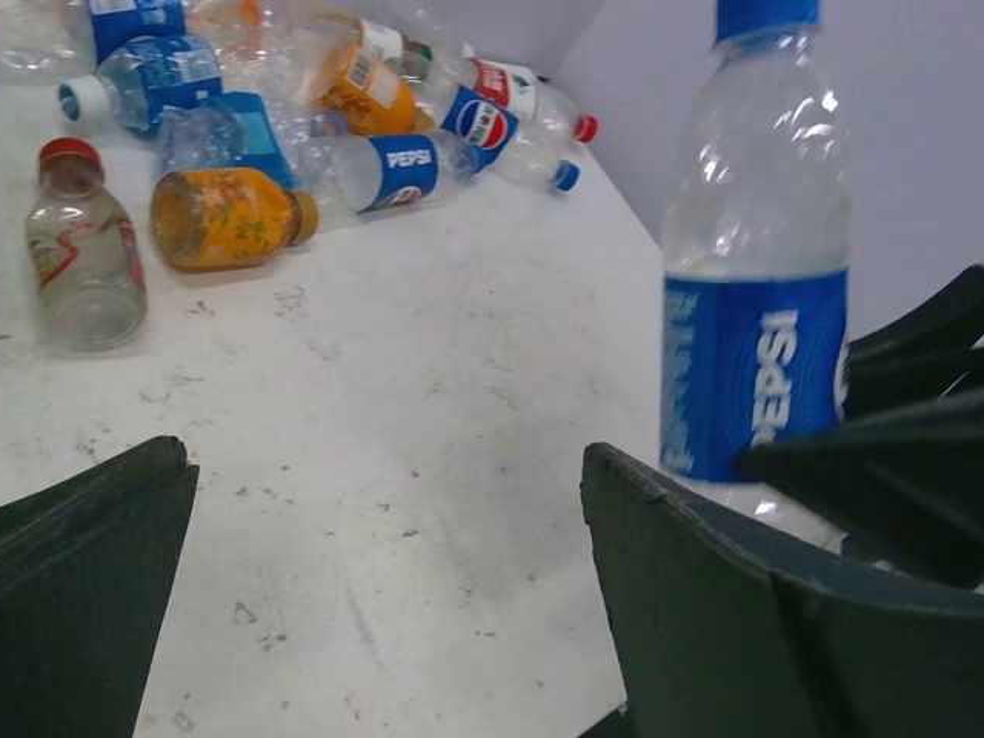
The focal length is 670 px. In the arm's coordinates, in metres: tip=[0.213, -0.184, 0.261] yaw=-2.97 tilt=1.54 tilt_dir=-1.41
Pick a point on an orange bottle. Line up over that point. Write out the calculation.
Orange bottle: pixel (229, 219)
Going straight down, the gripper lands at: (168, 684)
Error right in the image ≈ -0.033 m (as if seen from straight overhead; perspective puts the point's pixel right of the landing spot)
Error up in the image ≈ 0.274 m
Image right, in the arm's axes = (cos(yaw), sin(yaw)) = (cos(-2.97), sin(-2.97)) = (-0.985, -0.171)
Image up, in the arm's axes = (-sin(yaw), cos(yaw)) = (0.171, -0.985)
Move = error right × image right + error up × image up = -0.033 × (-0.985, -0.171) + 0.274 × (0.171, -0.985) = (0.079, -0.264) m
New position = tip + move = (0.213, -0.184) + (0.079, -0.264) = (0.292, -0.448) m
Length of the move = √(0.079² + (-0.264)²) = 0.276 m
Lined up before the move (within 0.02 m)? 0.276 ≥ 0.02, so no
